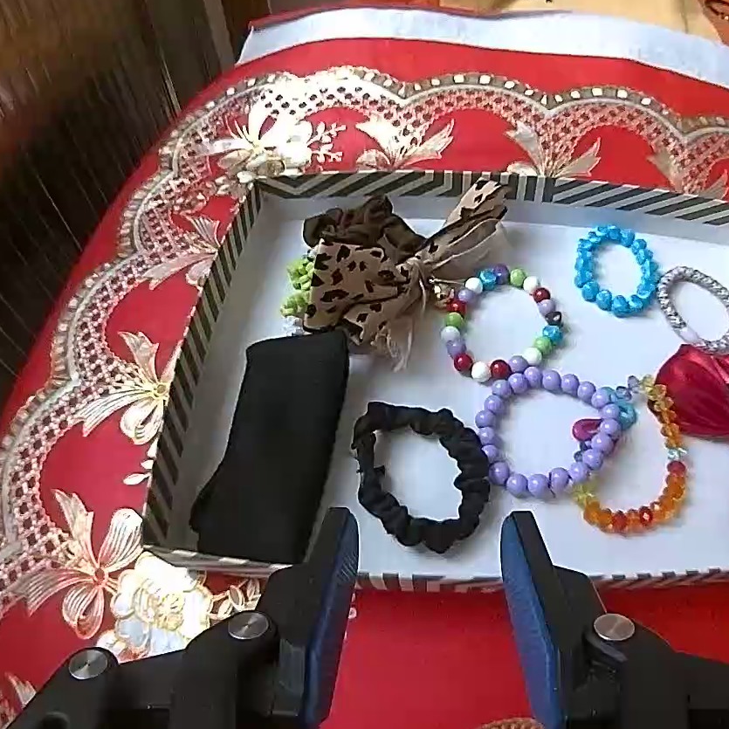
(1) narrower than 0.022m, the black pouch? True or false?
Solution: false
(2) What's farther from the viewpoint: the leopard bow at x=372, y=292 or the black pouch? Answer in a sentence.
Solution: Comparing the black pouch and the leopard bow at x=372, y=292, the more distant object is the leopard bow.
(3) Give the 3D distance separating the leopard bow at x=372, y=292 and the black scrunchie at x=459, y=441. Use meters. A rough figure will do. Answer in a sentence.
Solution: The actual distance between the leopard bow at x=372, y=292 and the black scrunchie at x=459, y=441 is close to 0.08m.
(4) Width of the black scrunchie please. Use meters. A rough figure will do. Tell me briefly.
Solution: The black scrunchie has a width of 0.06m.
